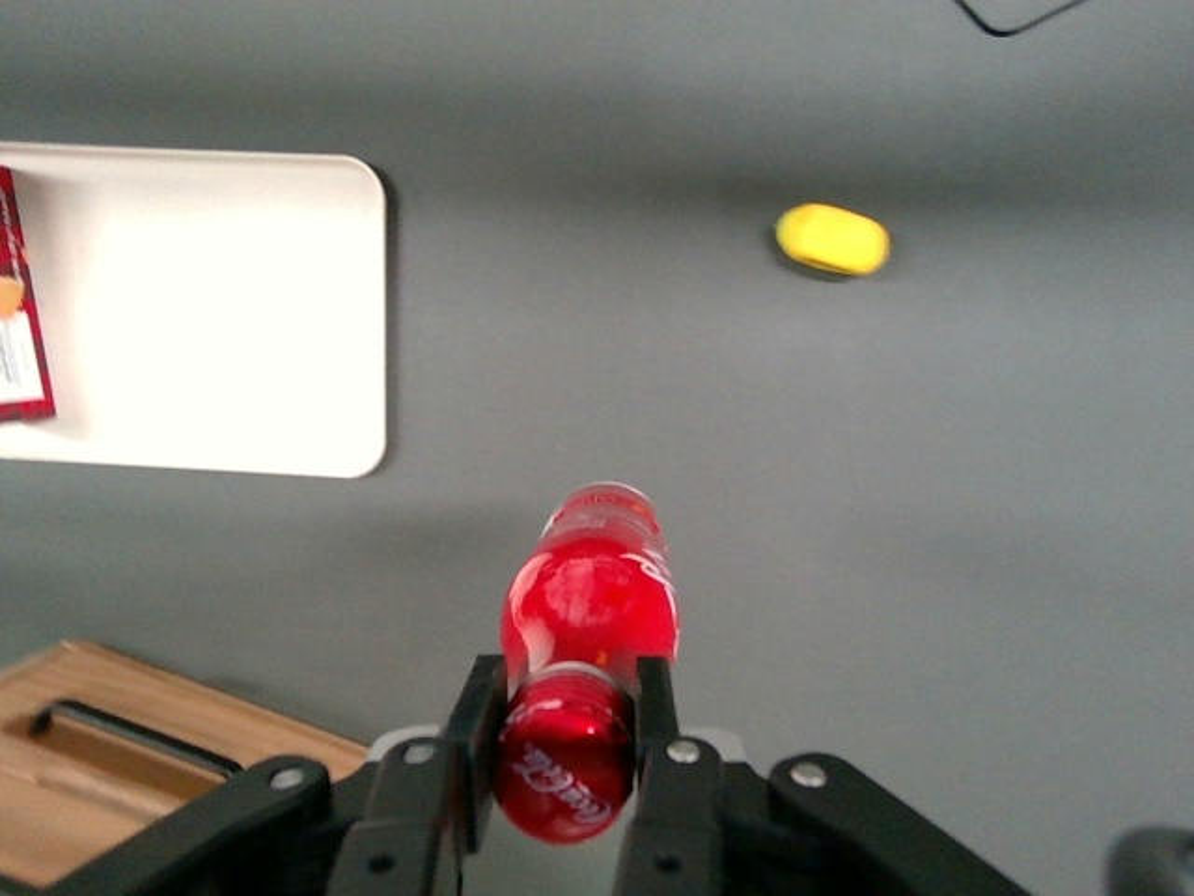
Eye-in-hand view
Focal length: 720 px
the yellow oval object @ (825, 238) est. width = 4.6 cm
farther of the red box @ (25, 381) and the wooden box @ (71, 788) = the red box
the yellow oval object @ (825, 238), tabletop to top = 4.5 cm
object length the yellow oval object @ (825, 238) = 8.8 cm
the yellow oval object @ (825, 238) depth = 54.4 cm
